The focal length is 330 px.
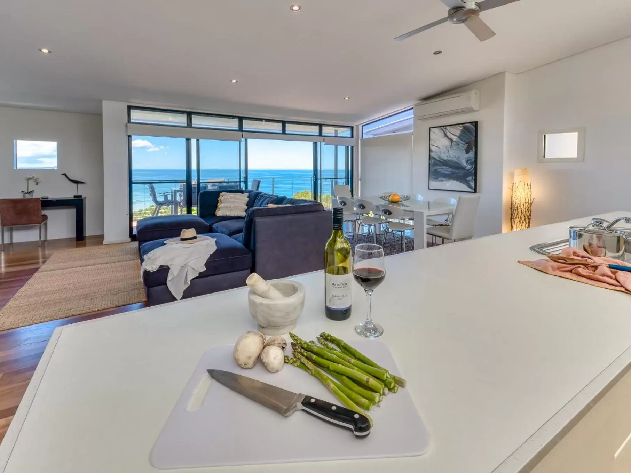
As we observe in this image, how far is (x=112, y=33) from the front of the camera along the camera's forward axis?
3348 millimetres

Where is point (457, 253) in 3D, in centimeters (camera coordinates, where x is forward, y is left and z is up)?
(149, -64, -7)

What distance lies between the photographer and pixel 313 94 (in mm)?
5682

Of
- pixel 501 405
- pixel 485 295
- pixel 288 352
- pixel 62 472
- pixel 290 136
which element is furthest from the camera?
pixel 290 136

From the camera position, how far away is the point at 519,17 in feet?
10.5

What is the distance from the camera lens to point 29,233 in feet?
20.6

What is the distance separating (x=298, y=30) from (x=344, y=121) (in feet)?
16.0

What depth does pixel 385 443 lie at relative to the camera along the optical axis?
45 cm

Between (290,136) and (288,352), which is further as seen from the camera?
(290,136)

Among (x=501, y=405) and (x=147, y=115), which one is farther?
(x=147, y=115)

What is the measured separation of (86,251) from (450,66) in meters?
6.05

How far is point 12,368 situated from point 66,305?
1.06 m

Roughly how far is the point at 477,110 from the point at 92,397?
6.00m

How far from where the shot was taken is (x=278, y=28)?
10.9ft

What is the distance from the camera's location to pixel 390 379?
562 millimetres

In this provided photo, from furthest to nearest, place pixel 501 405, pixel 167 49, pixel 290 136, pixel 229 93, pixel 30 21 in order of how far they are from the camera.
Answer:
pixel 290 136 > pixel 229 93 > pixel 167 49 > pixel 30 21 > pixel 501 405

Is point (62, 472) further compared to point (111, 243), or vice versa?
point (111, 243)

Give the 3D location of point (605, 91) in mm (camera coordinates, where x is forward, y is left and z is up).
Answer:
(3993, -3542, 1764)

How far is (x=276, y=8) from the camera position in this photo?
2.93 meters

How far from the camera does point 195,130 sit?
6.45 meters

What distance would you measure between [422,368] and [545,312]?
47 cm

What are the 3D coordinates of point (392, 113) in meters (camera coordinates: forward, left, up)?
(7.27, -1.69, 2.70)

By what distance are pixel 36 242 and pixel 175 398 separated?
7.44 m
